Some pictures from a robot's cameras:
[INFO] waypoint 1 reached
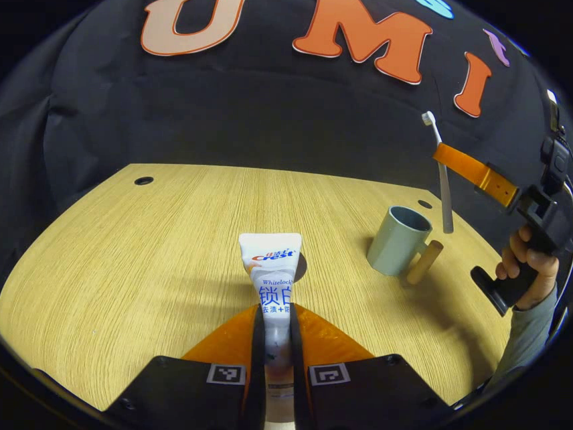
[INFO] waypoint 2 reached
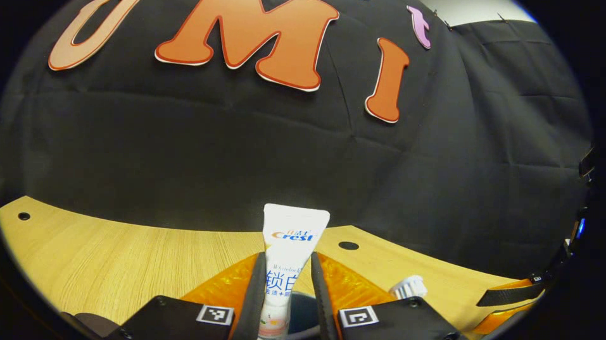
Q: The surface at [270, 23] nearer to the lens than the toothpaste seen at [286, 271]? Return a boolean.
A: false
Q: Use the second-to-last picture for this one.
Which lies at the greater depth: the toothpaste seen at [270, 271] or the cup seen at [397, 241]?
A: the cup
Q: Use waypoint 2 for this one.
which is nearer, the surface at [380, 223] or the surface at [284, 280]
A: the surface at [284, 280]
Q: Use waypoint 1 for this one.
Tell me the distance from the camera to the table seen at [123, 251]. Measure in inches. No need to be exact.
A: ~10 inches
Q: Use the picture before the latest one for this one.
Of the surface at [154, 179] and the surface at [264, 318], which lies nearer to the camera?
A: the surface at [264, 318]
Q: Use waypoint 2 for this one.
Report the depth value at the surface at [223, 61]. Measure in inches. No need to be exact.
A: ~13 inches
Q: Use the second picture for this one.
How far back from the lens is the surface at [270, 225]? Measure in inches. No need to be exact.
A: ~5 inches
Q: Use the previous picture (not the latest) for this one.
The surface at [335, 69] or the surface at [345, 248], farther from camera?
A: the surface at [335, 69]
